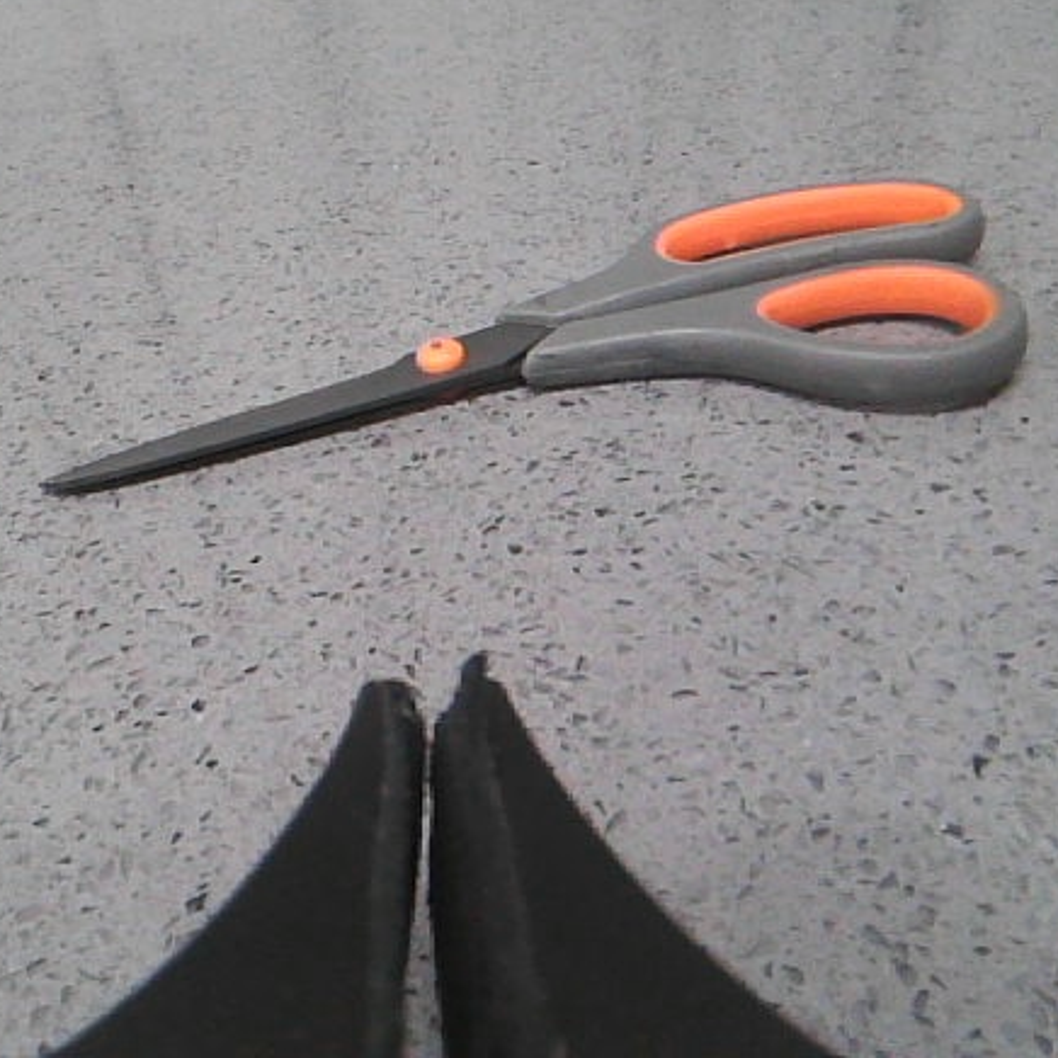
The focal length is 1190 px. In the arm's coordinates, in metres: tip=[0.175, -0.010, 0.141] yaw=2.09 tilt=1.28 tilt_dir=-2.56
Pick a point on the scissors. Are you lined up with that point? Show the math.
Scissors: pixel (724, 292)
Where the gripper would land if lowered straight down: (484, 987)
Error right in the image ~ 0.055 m
Error up in the image ~ 0.141 m
Image right, in the arm's axes = (cos(yaw), sin(yaw)) = (cos(2.09), sin(2.09)) = (-0.496, 0.868)
Image up, in the arm's axes = (-sin(yaw), cos(yaw)) = (-0.868, -0.496)
Move = error right * image right + error up * image up = 0.055 * (-0.496, 0.868) + 0.141 * (-0.868, -0.496) = (-0.150, -0.022) m
New position = tip + move = (0.175, -0.010) + (-0.150, -0.022) = (0.025, -0.032) m
Length of the move = sqrt((-0.150)**2 + (-0.022)**2) = 0.152 m
Lined up (within 0.02 m)? 0.152 >= 0.02, so no
